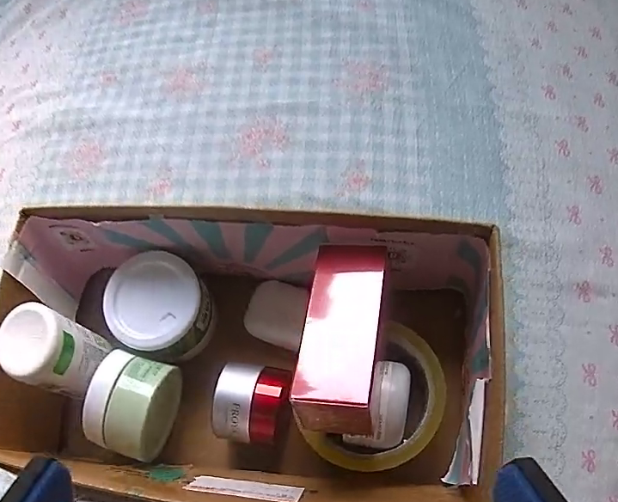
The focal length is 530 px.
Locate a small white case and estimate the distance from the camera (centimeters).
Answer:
(272, 315), 35.6 centimeters

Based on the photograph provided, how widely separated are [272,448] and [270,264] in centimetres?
12.2

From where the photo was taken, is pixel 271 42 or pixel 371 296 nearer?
pixel 371 296

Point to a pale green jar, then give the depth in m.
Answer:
[131,400], 0.293 m

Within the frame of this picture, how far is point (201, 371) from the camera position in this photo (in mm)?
360

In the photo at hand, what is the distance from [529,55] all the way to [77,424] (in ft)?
1.620

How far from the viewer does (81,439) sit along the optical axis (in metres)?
0.348

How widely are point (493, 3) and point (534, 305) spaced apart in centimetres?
30.8

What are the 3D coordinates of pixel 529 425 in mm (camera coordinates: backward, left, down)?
(-318, -150, 112)

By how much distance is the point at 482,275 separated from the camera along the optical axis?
0.953 feet

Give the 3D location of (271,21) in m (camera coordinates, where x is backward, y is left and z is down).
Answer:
(-0.487, 0.034, -0.228)

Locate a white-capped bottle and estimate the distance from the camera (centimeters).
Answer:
[38,342], 27.3 centimeters

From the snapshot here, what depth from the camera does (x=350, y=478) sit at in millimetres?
309

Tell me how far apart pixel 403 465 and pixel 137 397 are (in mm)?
171

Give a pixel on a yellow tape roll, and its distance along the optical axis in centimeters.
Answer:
(419, 442), 28.8 centimeters

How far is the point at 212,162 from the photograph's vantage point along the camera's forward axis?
42.8cm

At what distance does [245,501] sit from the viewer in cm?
24.7

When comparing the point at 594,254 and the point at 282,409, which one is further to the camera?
the point at 594,254

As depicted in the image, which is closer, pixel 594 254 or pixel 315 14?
pixel 594 254

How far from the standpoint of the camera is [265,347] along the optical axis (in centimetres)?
36.0

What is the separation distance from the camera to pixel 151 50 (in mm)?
500

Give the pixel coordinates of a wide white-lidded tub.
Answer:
(154,300)

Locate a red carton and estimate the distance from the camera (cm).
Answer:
(340, 335), 26.9 cm
